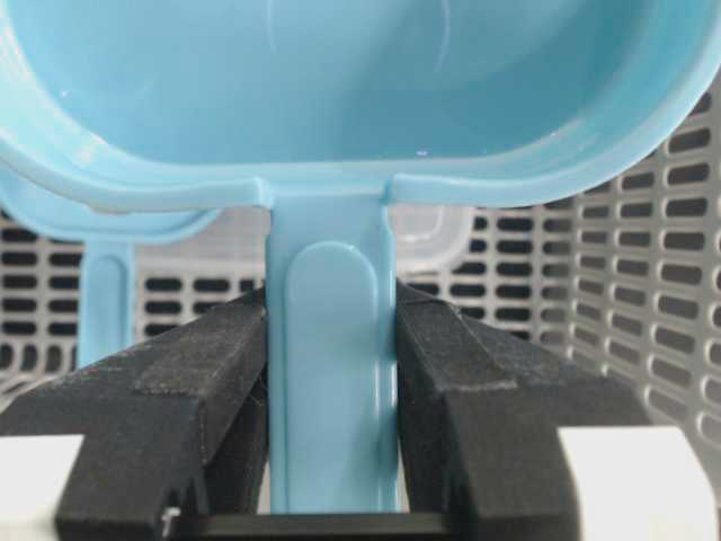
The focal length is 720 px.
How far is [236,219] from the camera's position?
353 mm

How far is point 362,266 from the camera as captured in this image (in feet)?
0.416

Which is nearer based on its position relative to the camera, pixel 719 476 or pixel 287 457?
pixel 287 457

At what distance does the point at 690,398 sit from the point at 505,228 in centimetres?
15.4

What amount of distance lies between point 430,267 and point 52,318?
22.2 centimetres

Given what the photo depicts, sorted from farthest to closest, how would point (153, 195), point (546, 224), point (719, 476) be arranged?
1. point (546, 224)
2. point (719, 476)
3. point (153, 195)

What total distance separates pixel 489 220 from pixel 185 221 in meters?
0.181

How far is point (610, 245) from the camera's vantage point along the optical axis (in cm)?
37.3

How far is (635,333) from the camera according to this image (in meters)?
0.350

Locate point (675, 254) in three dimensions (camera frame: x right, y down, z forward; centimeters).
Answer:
(14.9, -0.5, 32.5)

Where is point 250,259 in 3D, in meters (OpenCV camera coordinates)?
(-0.047, -0.003, 0.351)

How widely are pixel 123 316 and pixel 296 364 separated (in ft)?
0.775

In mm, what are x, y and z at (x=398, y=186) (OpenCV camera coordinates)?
(9, -14, 125)

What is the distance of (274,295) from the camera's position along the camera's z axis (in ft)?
0.418

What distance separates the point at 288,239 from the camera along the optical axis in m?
0.129

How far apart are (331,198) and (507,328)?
31.4 cm

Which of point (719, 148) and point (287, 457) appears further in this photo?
point (719, 148)

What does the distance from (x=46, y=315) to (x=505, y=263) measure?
270 millimetres

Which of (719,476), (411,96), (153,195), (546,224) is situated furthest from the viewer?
(546,224)

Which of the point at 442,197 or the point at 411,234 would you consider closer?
the point at 442,197

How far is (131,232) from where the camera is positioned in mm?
339

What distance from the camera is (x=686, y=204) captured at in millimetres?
324

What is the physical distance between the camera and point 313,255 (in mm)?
127
